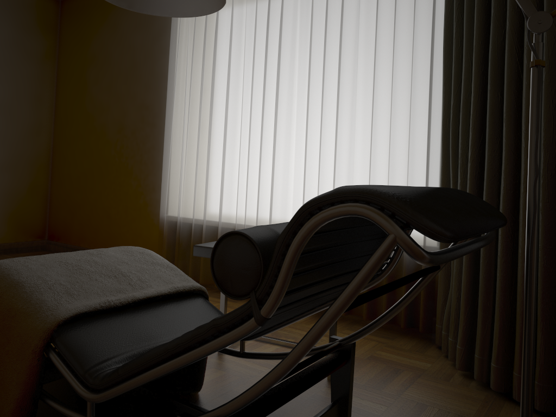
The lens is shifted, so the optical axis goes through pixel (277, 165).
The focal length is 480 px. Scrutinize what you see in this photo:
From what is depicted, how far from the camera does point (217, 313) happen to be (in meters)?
1.60

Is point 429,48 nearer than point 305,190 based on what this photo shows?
Yes

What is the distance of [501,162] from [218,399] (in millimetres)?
1431

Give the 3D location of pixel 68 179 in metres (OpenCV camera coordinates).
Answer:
(-1.98, 0.13, 4.53)

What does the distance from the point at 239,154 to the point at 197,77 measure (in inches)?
27.4

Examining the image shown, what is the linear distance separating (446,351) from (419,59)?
1476mm

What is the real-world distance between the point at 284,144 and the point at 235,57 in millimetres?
741

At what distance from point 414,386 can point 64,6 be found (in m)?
4.55

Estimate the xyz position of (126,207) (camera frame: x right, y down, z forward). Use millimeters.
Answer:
(-1275, 351, 4030)

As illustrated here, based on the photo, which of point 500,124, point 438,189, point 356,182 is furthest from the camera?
point 356,182

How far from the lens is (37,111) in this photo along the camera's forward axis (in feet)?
15.1

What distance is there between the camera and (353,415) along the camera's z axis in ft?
5.42

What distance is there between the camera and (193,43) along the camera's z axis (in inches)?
139

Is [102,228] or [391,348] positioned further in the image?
[102,228]

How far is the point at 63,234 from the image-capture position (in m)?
4.54

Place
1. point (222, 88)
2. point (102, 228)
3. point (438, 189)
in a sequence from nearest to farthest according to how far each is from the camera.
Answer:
point (438, 189)
point (222, 88)
point (102, 228)

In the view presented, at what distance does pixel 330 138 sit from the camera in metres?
2.88

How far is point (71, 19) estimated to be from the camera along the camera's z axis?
4623 mm

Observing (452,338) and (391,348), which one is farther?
(391,348)

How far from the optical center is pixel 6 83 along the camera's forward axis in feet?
14.3

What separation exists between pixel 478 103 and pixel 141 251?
60.1 inches

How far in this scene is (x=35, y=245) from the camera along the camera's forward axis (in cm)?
459

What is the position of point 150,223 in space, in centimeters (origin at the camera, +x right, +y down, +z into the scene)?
(-102, 47, 385)
